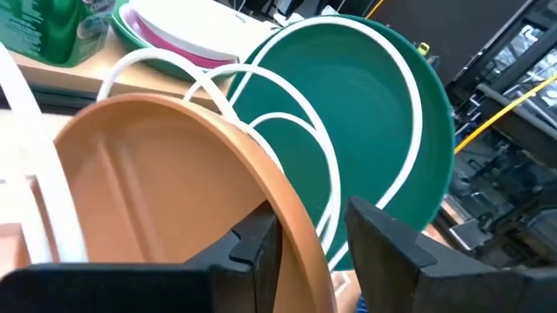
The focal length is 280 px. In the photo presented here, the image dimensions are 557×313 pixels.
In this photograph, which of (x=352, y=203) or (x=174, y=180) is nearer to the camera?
(x=352, y=203)

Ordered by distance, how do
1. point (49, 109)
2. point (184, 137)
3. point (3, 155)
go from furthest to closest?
point (49, 109), point (3, 155), point (184, 137)

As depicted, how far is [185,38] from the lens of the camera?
18.94 inches

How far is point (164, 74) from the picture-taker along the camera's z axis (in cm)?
51.0

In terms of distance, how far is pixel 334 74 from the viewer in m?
0.277

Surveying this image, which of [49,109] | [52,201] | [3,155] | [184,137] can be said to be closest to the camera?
[52,201]

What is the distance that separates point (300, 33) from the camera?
10.90 inches

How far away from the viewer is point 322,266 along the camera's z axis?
96 mm

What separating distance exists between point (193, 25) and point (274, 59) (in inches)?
14.04

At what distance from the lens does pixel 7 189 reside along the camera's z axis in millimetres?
230

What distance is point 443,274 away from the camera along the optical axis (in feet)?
0.169

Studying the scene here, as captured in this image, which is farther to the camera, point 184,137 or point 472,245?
point 472,245

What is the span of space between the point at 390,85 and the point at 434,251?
0.221 metres

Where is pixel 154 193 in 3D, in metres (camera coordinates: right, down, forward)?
(-0.072, 0.019, 0.161)

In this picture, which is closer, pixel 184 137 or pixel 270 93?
pixel 184 137

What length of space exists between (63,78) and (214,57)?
237 millimetres

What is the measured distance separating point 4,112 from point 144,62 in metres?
0.255

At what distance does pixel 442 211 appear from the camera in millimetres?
641

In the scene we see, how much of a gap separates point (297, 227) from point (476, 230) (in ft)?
2.458

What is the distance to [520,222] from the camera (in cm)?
50.1

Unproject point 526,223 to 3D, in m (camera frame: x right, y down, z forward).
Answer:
(0.431, 0.112, 0.490)

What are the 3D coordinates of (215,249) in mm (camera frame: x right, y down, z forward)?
(-15, 21, 64)

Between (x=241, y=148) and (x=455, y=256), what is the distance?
70 millimetres
